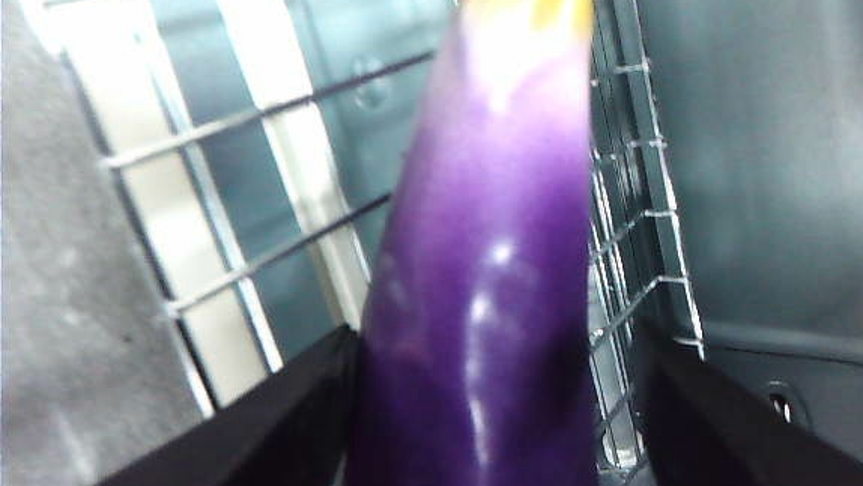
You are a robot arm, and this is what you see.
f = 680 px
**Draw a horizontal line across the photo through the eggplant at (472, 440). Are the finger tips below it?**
No.

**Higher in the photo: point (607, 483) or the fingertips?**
The fingertips.

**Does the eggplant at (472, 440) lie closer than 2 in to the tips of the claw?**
Yes.

